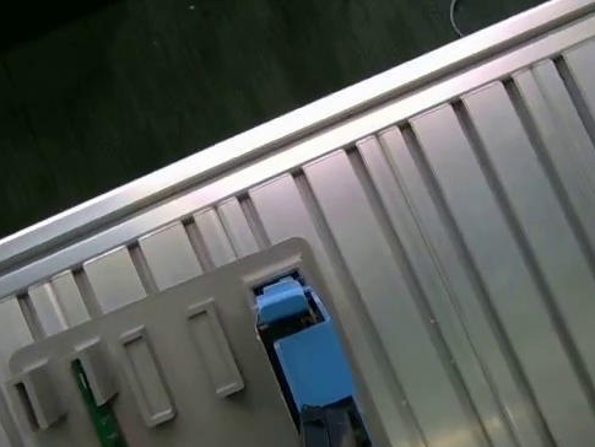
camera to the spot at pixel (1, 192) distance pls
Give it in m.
I'd say 1.119 m.
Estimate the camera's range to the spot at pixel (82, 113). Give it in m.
Looks like 1.137 m.
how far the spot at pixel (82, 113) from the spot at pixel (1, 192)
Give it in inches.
Best guess: 10.3 in.
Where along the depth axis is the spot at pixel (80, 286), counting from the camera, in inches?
The depth is 12.6 in.
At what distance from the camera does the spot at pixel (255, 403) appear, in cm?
Roughly 30.9 cm from the viewpoint.
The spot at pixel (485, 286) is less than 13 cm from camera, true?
nope
